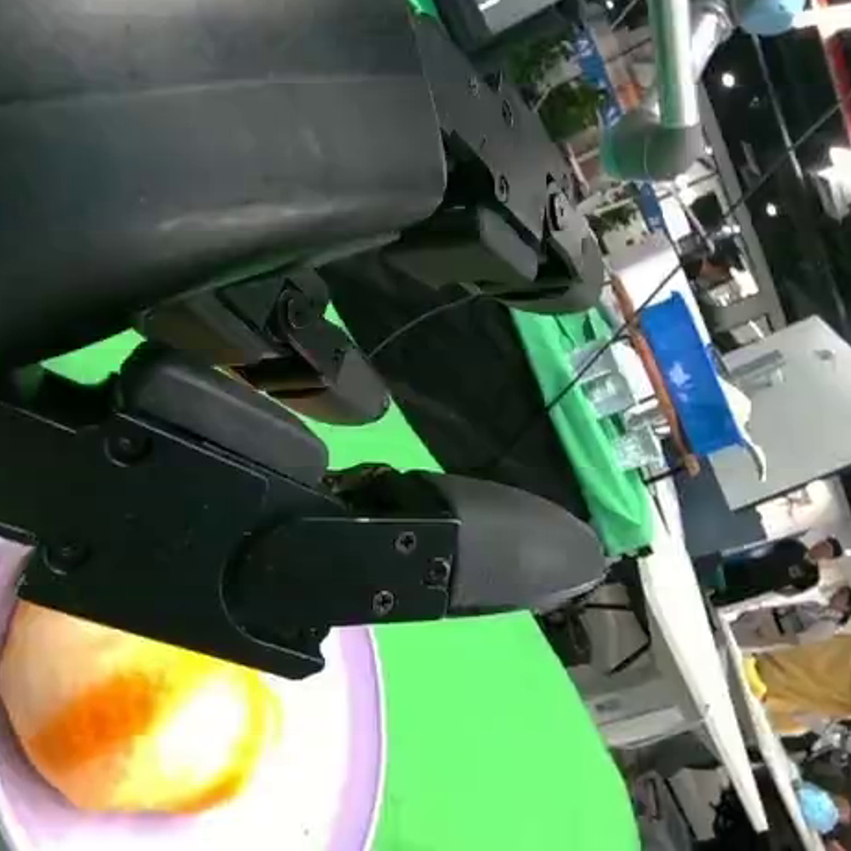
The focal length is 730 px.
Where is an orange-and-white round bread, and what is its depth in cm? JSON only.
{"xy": [131, 722], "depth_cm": 19.5}
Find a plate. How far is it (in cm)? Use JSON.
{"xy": [312, 794], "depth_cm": 29.4}
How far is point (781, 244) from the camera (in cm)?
575.7
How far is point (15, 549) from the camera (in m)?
0.21
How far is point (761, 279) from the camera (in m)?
5.87
